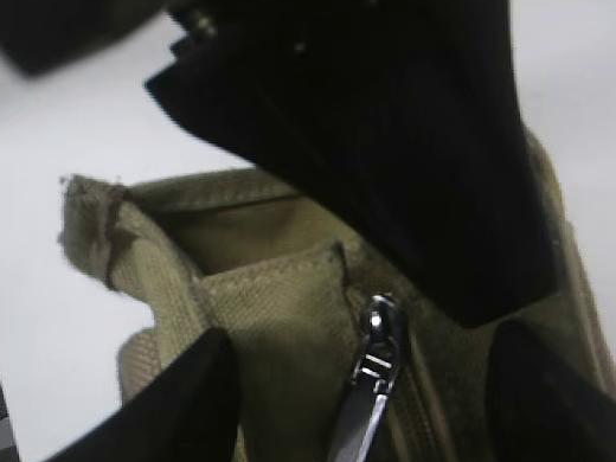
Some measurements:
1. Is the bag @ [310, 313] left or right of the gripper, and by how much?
Left by 0.013 meters
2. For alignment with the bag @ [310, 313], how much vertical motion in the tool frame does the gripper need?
Up by 0.006 meters
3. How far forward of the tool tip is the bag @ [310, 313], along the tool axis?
0.017 meters
